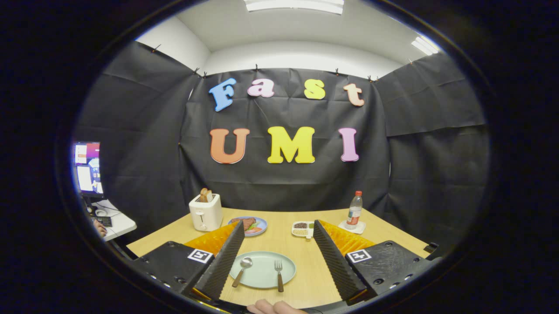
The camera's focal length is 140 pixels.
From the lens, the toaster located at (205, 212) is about 48.4cm away.
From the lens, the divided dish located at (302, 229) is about 60.5cm away.
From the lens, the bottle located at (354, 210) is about 56.8cm away.
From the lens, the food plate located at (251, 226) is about 62.2cm away.
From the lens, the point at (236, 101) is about 102.3cm away.
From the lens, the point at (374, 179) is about 98.9cm away.
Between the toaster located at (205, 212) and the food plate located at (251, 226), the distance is 25.1cm.
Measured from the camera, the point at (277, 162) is 104.6cm away.
